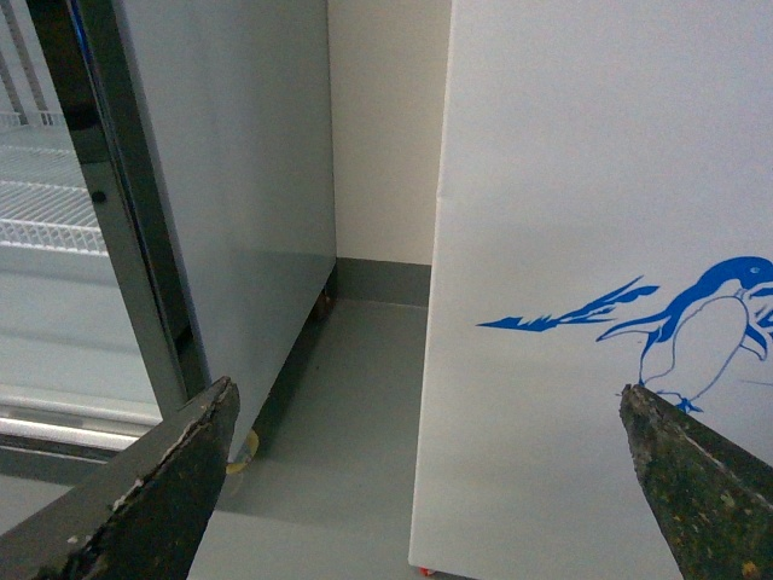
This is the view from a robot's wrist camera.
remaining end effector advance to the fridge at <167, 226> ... 29.6 cm
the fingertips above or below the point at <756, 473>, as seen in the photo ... above
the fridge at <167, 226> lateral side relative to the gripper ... left
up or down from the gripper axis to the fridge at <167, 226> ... down
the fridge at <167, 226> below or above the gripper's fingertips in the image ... above
